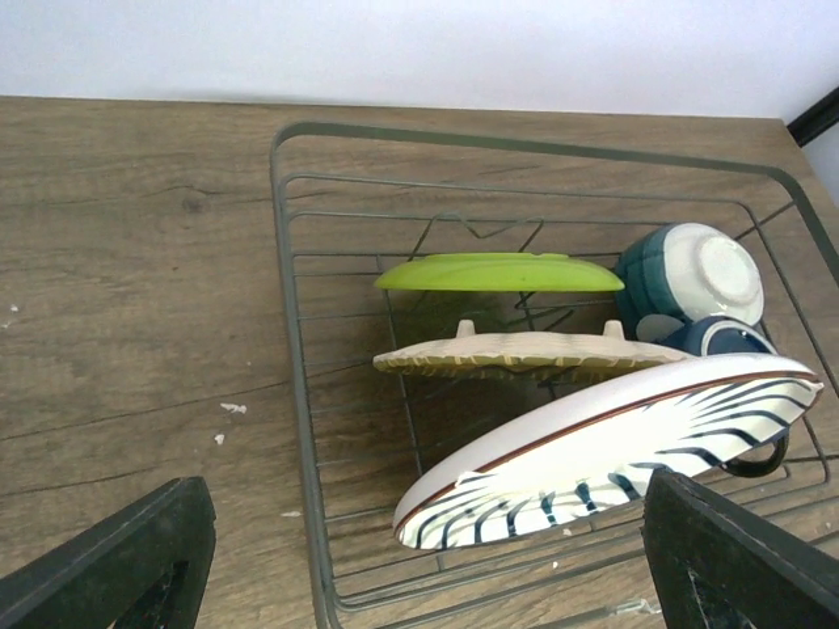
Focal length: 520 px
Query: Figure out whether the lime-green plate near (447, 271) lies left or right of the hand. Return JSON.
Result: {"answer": "right"}
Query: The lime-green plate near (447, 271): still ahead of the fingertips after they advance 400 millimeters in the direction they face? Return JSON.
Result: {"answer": false}
